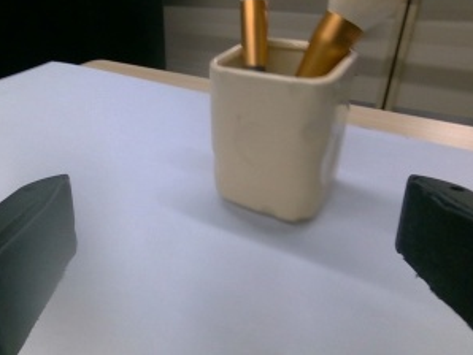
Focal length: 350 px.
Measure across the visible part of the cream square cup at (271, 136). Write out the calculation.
Physical size ~ 13.0 cm
Opposite edges: (260, 212), (286, 39)
Apparent size = sqrt((286 - 260)**2 + (212 - 39)**2) = 175 px
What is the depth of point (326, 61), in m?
0.220
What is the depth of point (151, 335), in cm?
18.3
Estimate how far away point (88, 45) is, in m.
1.282
